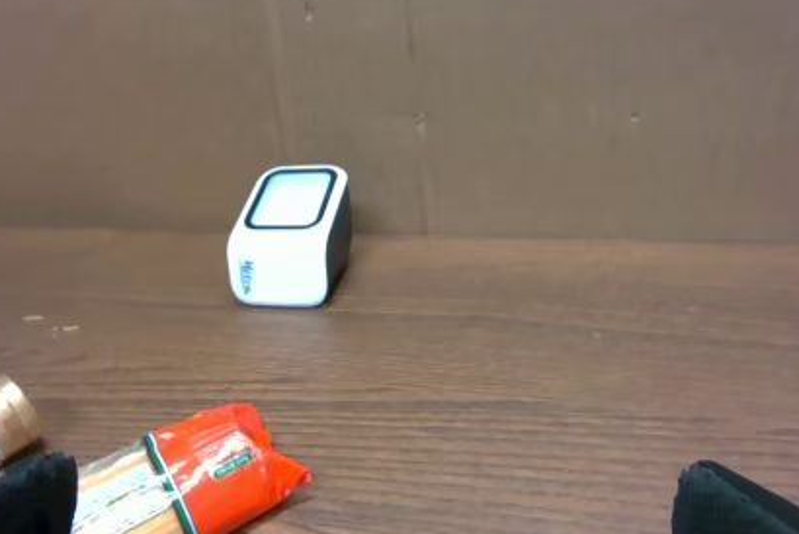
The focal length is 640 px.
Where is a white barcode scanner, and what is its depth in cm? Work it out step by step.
Position in the image: (292, 229)
Edge pixels: (231, 235), (350, 235)
Size in pixels = 350 − 231 = 119 px
Real size ≈ 10.6 cm
Depth = focal length × real size / size in pixels = 640 × 10.6 / 119 = 57.0 cm
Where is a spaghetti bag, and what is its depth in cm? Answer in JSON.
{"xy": [182, 486], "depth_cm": 31.5}
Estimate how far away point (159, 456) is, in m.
0.329
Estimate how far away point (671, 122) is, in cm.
54.2
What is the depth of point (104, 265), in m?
0.676
